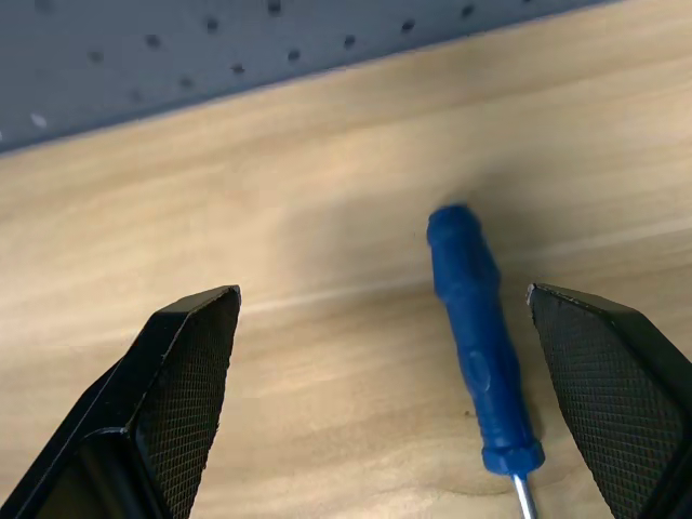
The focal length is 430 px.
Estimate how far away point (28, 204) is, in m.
0.205
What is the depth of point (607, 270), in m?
0.149
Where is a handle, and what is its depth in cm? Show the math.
Position in the image: (476, 334)
Opposite edges: (449, 207), (514, 474)
Span in the image = sqrt((514 - 449)^2 + (474 - 207)^2) = 275 px
Physical span: about 8.6 cm
Distance = focal length * physical span / span in the image = 430 * 8.6 / 275 = 13.4 cm
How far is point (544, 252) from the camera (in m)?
0.155
